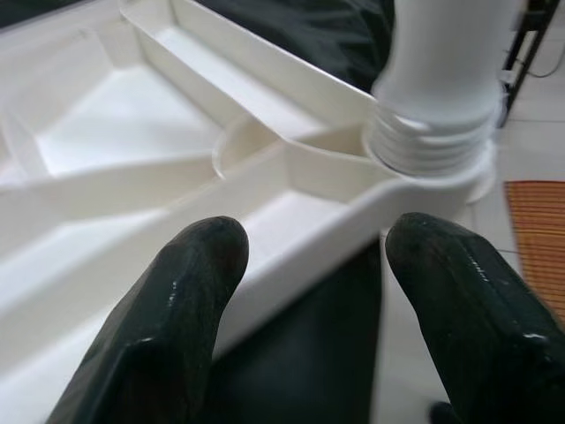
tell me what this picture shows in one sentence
a close-up of a white plastic piece with raised ribs and a ridged white post at its corner, with two dark gripper fingers in front and a pale tiled floor behind.
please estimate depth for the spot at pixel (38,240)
approximately 15.2 cm
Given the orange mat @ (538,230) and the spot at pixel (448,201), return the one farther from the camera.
the orange mat @ (538,230)
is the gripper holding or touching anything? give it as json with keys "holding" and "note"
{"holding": null, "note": "the fingers are open with nothing clearly gripped between them, and it's hard to tell if they touch the white plastic piece behind them"}
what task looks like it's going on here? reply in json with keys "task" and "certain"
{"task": "possibly assembling, taking apart or handling a white plastic rack or shelf", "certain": false}
